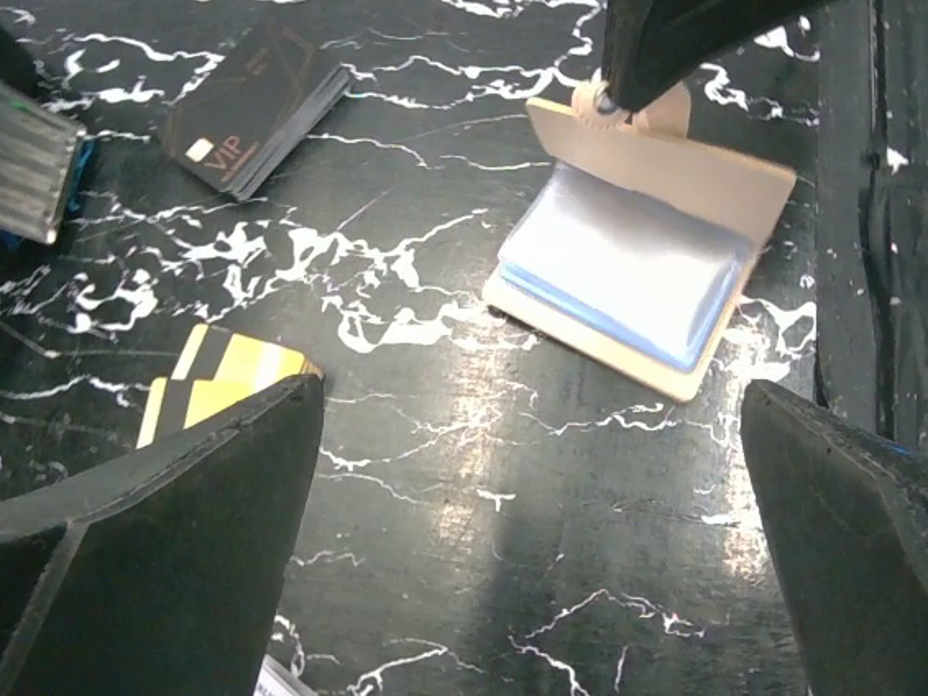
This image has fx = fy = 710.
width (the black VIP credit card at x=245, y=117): 5.8cm
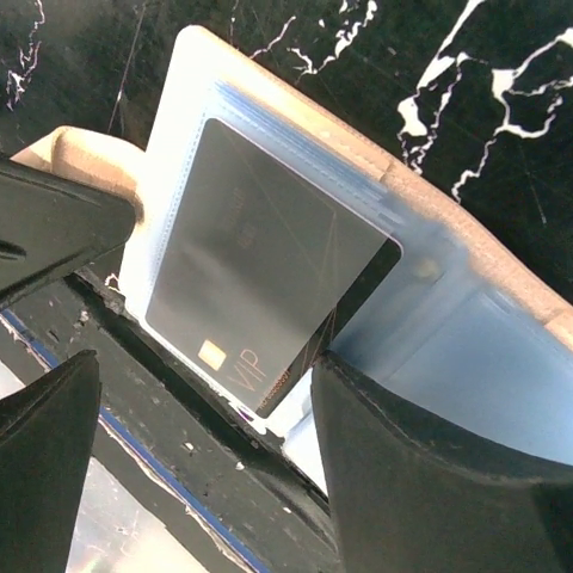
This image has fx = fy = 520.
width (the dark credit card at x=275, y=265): 5.3cm
